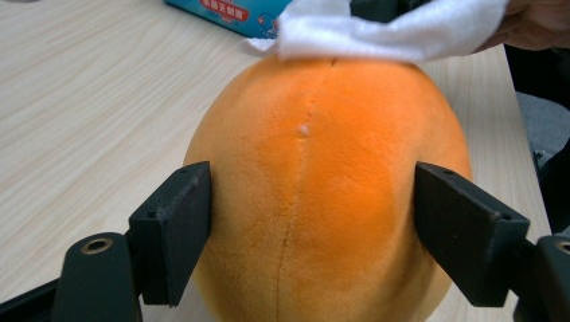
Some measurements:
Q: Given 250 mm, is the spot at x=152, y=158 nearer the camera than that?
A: Yes
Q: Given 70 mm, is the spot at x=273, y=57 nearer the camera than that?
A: No
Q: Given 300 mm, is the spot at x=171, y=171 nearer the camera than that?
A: Yes
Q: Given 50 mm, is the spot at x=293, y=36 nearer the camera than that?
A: No
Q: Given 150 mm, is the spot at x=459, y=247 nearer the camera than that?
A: Yes
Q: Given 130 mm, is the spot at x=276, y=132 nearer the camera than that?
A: Yes
